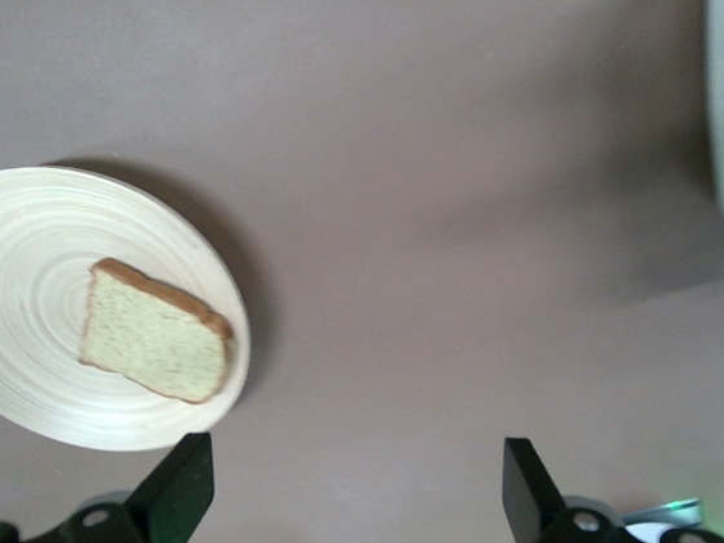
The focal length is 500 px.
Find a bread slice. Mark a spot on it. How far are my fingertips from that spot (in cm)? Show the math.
Where the fingertips would meet: at (362, 447), depth: about 16.4 cm
Bread slice: at (153, 334), depth: about 45.9 cm
Forward = object depth - fingertip depth = 45.9 - 16.4 = 29.5 cm
Right of the fingertips: about -21.3 cm
Down from the fingertips: about 0.3 cm
Distance = sqrt(forward^2 + right^2 + down^2) = sqrt(29.5^2 + (-21.3)^2 + 0.3^2) = 36.4 cm
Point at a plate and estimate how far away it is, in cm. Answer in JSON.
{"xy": [53, 220], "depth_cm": 43.4}
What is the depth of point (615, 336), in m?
0.502
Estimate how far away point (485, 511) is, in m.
0.603
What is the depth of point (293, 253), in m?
0.467
